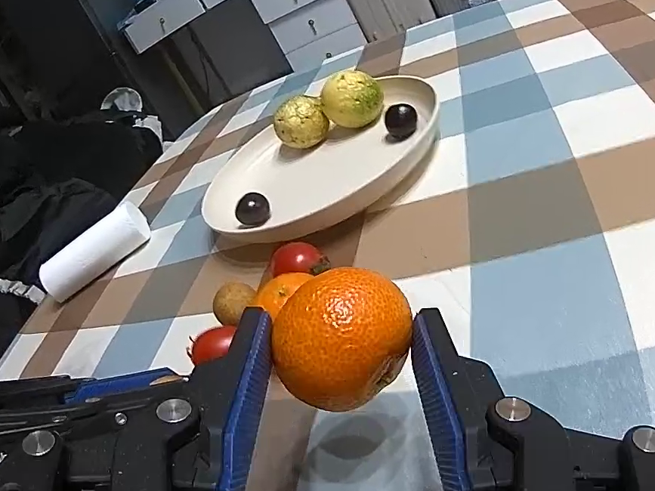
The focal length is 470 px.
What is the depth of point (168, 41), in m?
2.03
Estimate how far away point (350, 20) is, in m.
1.72
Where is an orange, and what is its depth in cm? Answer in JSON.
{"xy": [341, 336], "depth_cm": 11.3}
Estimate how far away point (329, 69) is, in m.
0.59
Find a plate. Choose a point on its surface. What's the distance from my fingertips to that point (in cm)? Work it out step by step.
Where the fingertips would meet: pixel (345, 340), depth ≈ 12.9 cm
Plate: pixel (312, 189), depth ≈ 33.9 cm
Forward = object depth - fingertip depth = 33.9 - 12.9 = 21.0 cm
Right of the fingertips ≈ -2.2 cm
Down from the fingertips ≈ -5.2 cm
Straight-line distance = √(forward² + right² + down²) = √(21.0² + (-2.2)² + (-5.2)²) = 21.7 cm
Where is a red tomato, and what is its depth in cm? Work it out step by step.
Location: (291, 258)
Edges: (270, 260), (325, 257)
Size in pixels = √((325 - 270)² + (260 - 257)²) = 55 px
Physical size ≈ 3.0 cm
Distance from the camera = focal length · physical size / size in pixels = 470 · 3.0 / 55 = 25.6 cm
